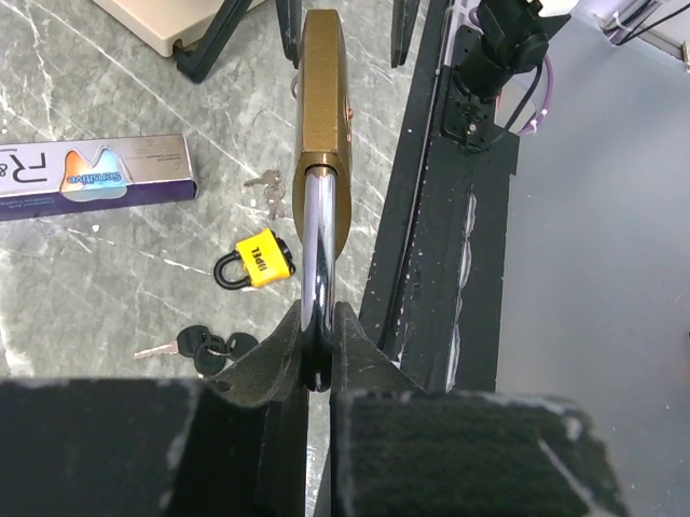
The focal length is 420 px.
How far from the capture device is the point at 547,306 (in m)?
0.49

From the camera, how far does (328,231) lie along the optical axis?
4.18 inches

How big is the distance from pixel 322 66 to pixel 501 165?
0.48m

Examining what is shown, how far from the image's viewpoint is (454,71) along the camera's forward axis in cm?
55.7

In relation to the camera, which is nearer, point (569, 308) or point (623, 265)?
point (569, 308)

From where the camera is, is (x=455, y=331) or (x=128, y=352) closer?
(x=128, y=352)

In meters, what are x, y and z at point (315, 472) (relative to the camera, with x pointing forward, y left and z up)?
(0.061, 0.004, -0.031)

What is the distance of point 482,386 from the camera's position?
0.43 metres

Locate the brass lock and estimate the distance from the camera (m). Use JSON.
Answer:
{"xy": [321, 96], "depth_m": 0.108}

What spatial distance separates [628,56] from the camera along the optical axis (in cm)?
71.2

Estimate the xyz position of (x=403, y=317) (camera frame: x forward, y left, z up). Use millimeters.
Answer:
(433, -62, -57)

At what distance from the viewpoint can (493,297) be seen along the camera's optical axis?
0.47 m

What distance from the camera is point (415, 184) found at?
0.50 metres

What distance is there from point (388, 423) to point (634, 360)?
593 mm

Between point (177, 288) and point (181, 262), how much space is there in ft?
0.08

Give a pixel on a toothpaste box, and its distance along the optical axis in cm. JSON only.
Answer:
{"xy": [98, 172], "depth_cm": 35.0}

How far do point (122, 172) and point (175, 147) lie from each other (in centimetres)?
5.0

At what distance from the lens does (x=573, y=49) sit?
669mm

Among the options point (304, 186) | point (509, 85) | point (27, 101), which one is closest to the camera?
point (304, 186)
